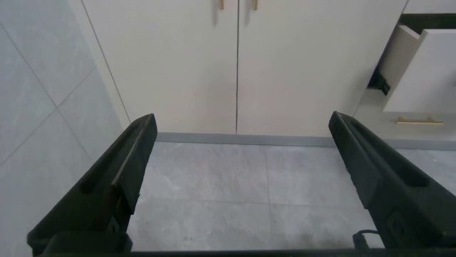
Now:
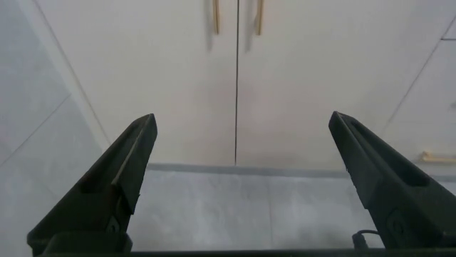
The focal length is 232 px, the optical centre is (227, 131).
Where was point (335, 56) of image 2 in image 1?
[317, 28]
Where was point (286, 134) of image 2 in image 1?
[280, 101]
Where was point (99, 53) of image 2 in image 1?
[123, 29]
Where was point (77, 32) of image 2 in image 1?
[106, 10]
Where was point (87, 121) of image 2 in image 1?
[108, 91]
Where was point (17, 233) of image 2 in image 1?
[59, 173]
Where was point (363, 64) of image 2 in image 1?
[341, 35]
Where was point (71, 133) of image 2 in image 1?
[96, 99]
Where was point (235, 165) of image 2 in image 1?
[236, 133]
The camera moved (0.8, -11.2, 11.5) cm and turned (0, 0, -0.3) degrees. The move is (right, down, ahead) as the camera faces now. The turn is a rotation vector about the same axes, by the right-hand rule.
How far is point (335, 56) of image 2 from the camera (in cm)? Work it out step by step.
In image 1: (317, 28)
Lens distortion: small
Without the rotation = (317, 28) rotated by (0, 0, 0.3) degrees = (318, 28)
Parallax in y = 28 − 56 = -28 px
Pixels from centre = 28 − 131 = -103 px
Depth = (focal length × move down − pixels from centre × move ahead) ÷ parallax = (232 × (-11.2) − (-103) × 11.5) ÷ (-28) = (-2598.4 − (-1184.5)) ÷ (-28) = -1413.9 ÷ (-28) = 50.5 cm
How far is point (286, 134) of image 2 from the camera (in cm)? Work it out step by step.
In image 1: (280, 101)
Lens distortion: small
Without the rotation = (280, 101) rotated by (0, 0, 0.3) degrees = (280, 101)
Parallax in y = 101 − 134 = -33 px
Pixels from centre = 101 − 131 = -30 px
Depth = (focal length × move down − pixels from centre × move ahead) ÷ parallax = (232 × (-11.2) − (-30) × 11.5) ÷ (-33) = (-2598.4 − (-345)) ÷ (-33) = -2253.4 ÷ (-33) = 68.3 cm
